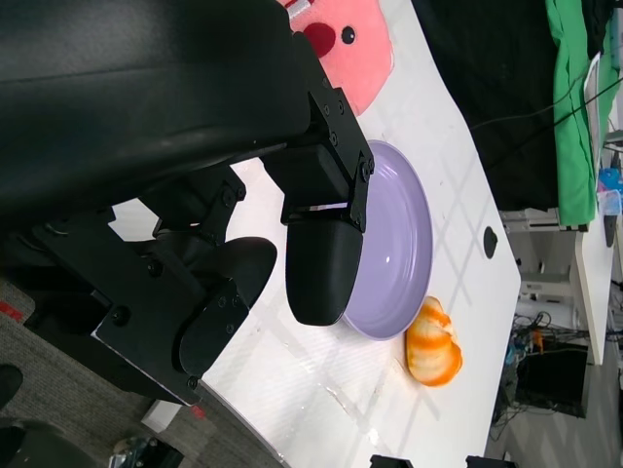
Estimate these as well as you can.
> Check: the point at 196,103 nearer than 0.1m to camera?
Yes
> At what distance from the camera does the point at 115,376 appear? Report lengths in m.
~0.084m
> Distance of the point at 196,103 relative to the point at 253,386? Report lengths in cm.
~27.1cm
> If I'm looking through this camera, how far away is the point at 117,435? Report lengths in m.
~0.889m
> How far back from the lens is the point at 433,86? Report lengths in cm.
~55.3cm
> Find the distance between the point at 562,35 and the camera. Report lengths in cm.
~73.3cm
